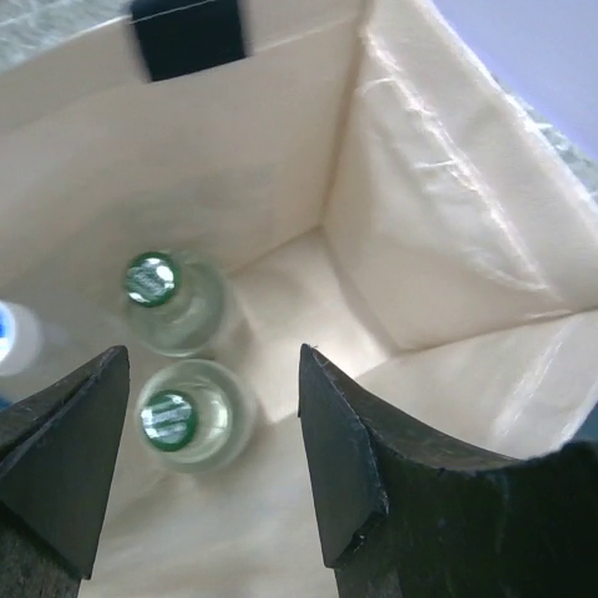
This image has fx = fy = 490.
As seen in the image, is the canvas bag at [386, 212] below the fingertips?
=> no
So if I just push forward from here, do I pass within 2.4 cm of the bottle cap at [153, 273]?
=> no
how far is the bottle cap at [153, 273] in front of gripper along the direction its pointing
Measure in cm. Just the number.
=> 7.4
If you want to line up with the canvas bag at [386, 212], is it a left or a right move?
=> right
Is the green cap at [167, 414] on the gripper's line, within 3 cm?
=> no
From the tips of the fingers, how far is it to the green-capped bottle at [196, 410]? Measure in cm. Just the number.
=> 7.5
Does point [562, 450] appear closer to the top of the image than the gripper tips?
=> no
